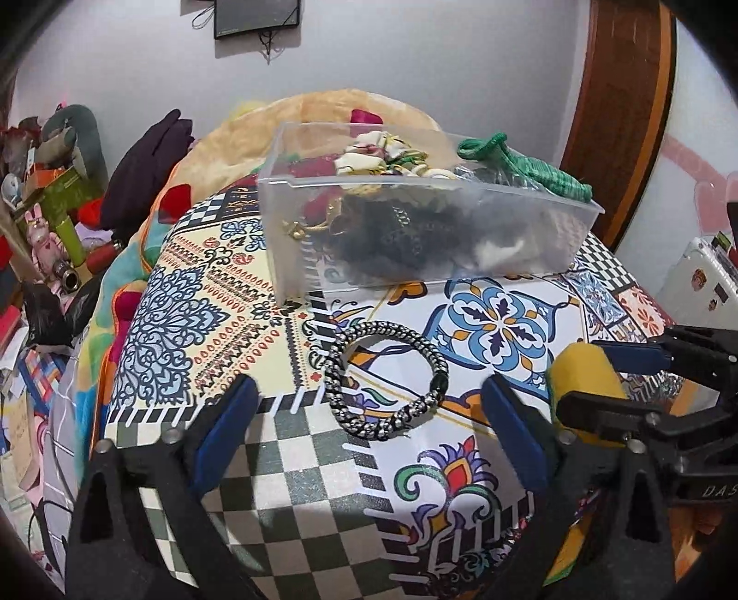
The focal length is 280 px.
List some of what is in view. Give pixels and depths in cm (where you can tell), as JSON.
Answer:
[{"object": "black-and-white braided hair band", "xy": [385, 376]}, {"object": "patterned bedspread", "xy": [488, 318], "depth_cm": 17.0}]

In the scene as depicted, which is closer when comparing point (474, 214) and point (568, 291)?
point (474, 214)

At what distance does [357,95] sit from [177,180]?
0.48 m

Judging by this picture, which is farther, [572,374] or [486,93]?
[486,93]

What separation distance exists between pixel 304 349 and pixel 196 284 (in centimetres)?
9.5

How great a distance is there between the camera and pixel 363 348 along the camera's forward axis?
5.74 inches

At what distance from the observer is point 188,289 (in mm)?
163

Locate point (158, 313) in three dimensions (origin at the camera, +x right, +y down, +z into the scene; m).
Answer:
(-0.135, 0.010, 0.146)

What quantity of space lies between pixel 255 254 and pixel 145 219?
0.57m

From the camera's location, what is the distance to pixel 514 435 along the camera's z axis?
77mm

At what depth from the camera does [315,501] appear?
8.9cm

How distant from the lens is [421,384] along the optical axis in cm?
13.3

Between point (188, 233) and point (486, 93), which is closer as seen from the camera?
point (188, 233)

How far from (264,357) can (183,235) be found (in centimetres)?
15.8

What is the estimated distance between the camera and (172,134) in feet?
1.79

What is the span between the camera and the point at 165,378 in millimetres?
117

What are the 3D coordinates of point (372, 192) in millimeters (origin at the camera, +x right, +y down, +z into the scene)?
(1, -49, 126)

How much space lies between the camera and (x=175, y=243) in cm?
19.8
